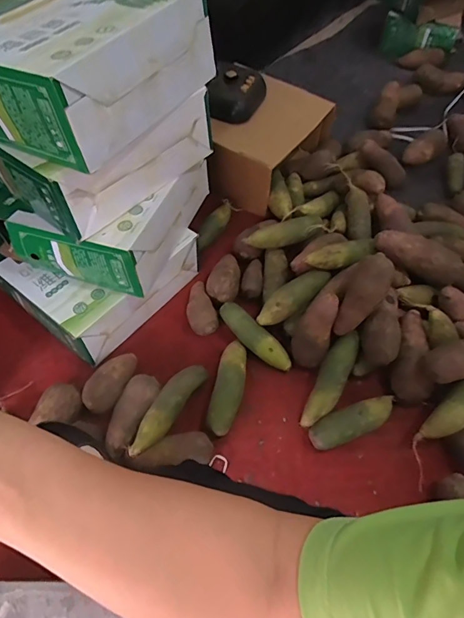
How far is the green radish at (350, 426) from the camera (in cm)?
79.6
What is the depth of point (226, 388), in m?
0.81
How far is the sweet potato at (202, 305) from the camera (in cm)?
93.5
